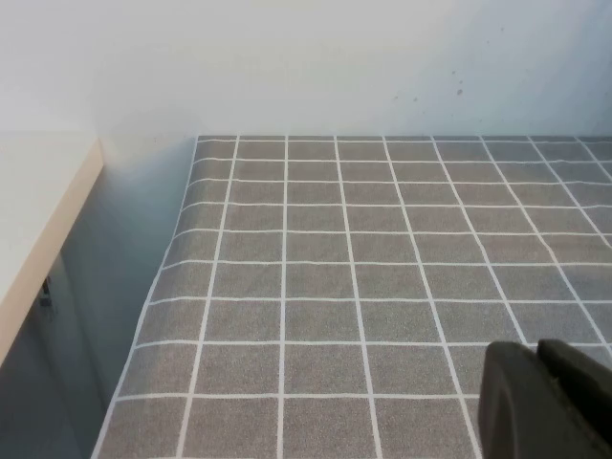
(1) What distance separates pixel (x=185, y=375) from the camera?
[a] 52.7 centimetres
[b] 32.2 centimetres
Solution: b
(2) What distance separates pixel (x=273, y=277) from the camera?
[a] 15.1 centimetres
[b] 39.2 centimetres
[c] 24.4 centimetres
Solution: b
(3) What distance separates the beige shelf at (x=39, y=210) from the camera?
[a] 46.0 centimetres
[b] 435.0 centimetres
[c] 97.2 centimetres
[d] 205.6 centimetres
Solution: a
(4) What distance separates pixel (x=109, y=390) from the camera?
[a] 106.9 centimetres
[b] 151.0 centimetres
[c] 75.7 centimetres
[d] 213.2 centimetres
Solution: c
